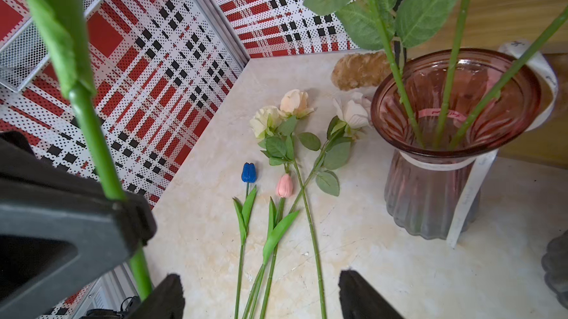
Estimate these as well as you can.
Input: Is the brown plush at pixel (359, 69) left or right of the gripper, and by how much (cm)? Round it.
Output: Right: 18 centimetres
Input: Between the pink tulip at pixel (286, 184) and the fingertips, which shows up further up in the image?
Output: The pink tulip at pixel (286, 184)
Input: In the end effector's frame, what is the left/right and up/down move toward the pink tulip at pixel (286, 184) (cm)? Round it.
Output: Right: 5 centimetres and down: 13 centimetres
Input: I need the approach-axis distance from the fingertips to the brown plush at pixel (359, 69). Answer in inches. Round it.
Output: 15 inches
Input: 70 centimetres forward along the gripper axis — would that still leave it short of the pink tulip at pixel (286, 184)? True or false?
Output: False
